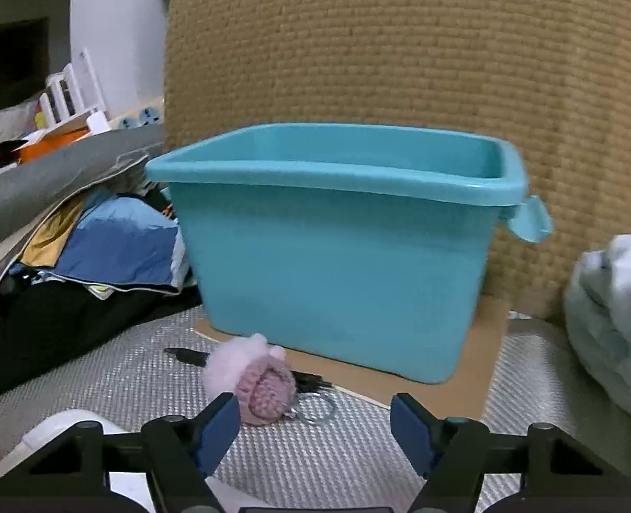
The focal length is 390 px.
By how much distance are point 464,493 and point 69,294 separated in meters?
0.391

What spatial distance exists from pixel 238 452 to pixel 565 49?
17.78 inches

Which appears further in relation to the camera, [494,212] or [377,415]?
[377,415]

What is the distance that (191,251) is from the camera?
0.981 ft

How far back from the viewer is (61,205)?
0.371 meters

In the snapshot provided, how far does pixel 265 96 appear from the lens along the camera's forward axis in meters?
0.465

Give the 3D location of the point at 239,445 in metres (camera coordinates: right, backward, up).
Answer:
(-0.049, -0.223, -0.118)

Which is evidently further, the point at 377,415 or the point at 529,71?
the point at 529,71

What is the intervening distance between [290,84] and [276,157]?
0.114 m

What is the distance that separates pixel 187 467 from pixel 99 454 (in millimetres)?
22

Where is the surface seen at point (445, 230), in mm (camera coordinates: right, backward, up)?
(71, -205, 15)

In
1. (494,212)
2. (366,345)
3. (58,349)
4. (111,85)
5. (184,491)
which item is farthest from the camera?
(111,85)

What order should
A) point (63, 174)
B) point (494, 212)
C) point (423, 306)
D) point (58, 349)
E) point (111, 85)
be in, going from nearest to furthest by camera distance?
point (494, 212) < point (423, 306) < point (58, 349) < point (63, 174) < point (111, 85)

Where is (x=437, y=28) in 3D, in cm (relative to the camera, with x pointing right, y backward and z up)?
(12.5, -34.7, 24.5)

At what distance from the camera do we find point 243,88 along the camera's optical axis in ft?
1.561

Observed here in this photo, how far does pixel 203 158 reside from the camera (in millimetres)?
325

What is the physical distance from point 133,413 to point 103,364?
7.5 cm

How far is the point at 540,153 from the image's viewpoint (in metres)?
0.331

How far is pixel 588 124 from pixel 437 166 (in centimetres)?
16.7

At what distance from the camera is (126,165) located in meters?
0.436

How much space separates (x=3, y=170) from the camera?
464 mm

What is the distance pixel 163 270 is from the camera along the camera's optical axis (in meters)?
0.359

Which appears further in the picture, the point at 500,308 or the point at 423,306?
the point at 500,308
